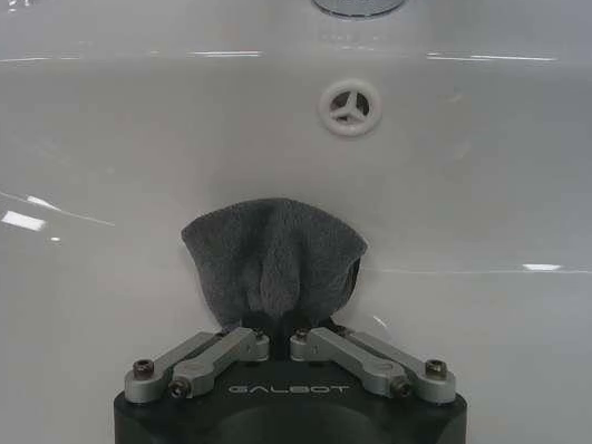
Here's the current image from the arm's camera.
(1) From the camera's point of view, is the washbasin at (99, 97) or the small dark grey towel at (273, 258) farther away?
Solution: washbasin
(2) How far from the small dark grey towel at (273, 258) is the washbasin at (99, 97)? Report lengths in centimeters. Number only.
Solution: 12.1
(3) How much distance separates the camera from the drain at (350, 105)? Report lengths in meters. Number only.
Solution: 0.203
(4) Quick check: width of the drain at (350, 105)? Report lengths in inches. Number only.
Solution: 1.1
